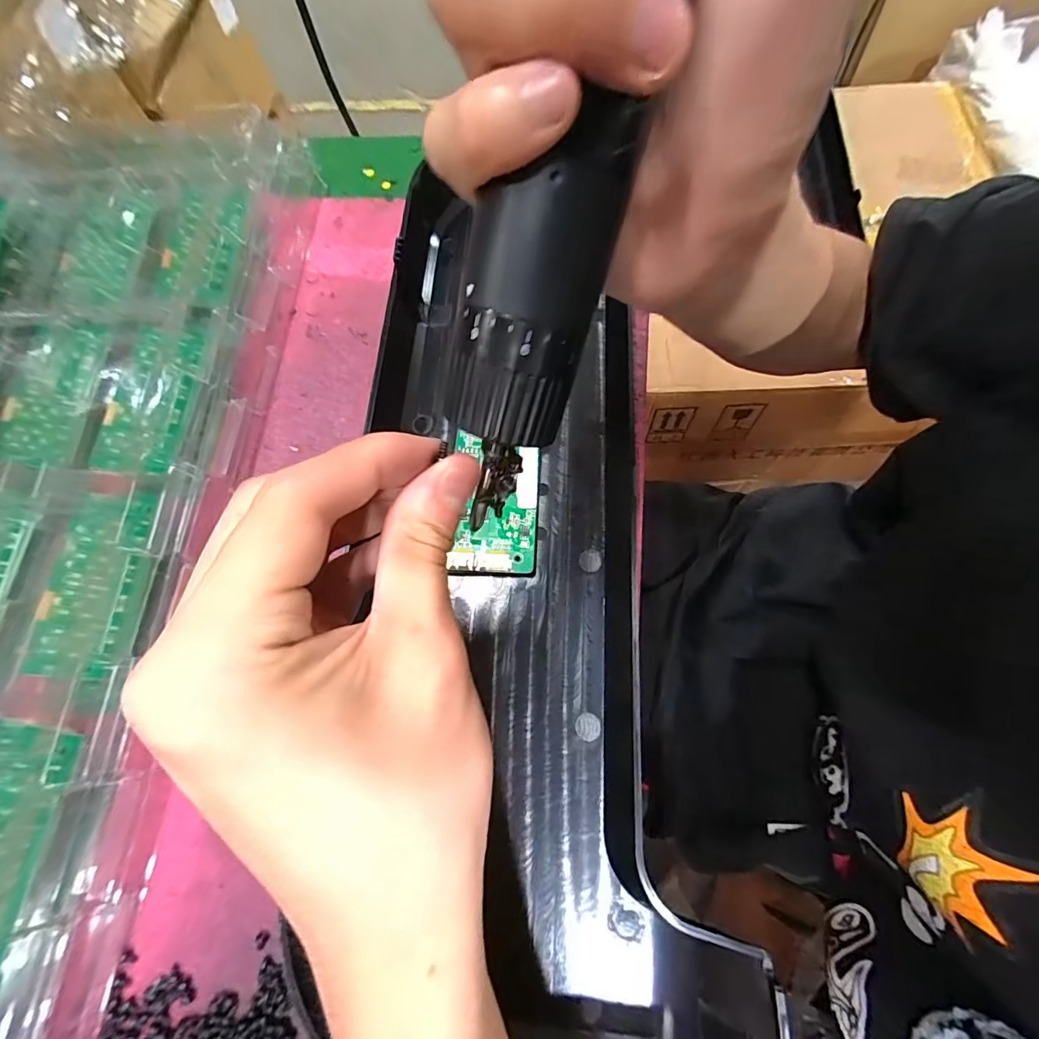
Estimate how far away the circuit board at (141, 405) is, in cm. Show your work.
Edge pixels: (196, 319), (151, 473)
Real size ≈ 9.4 cm
Apparent size = √((196 - 151)² + (473 - 319)²) = 160 px
Focal length ≈ 480 px
Distance = focal length × real size / apparent size = 480 × 9.4 / 160 = 28.2 cm
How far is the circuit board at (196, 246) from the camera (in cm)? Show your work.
Edge pixels: (232, 186), (200, 304)
Real size ≈ 8.2 cm
Apparent size = √((232 - 200)² + (304 - 186)²) = 122 px
Distance = focal length × real size / apparent size = 480 × 8.2 / 122 = 32.3 cm
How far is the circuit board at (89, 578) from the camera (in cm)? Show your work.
Edge pixels: (159, 484), (20, 671)
Real size ≈ 12.1 cm
Apparent size = √((159 - 20)² + (671 - 484)²) = 233 px
Distance = focal length × real size / apparent size = 480 × 12.1 / 233 = 24.9 cm
